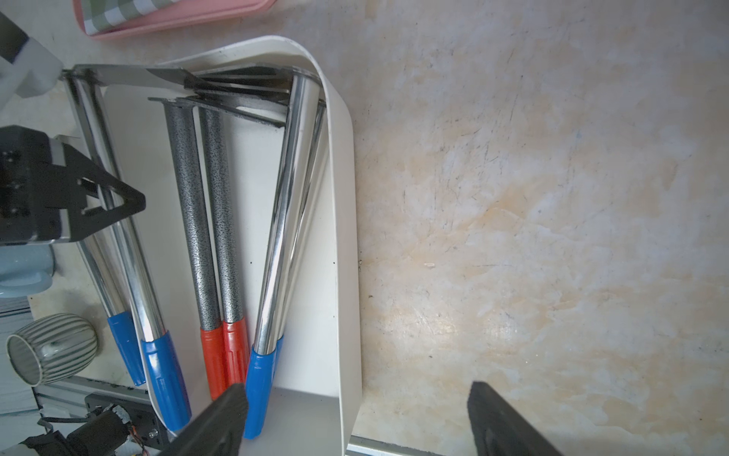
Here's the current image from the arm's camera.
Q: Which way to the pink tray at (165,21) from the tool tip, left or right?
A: Left
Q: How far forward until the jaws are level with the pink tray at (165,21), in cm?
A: Roughly 30.4 centimeters
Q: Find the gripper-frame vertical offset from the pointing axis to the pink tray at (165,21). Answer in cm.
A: 16.7 centimeters up
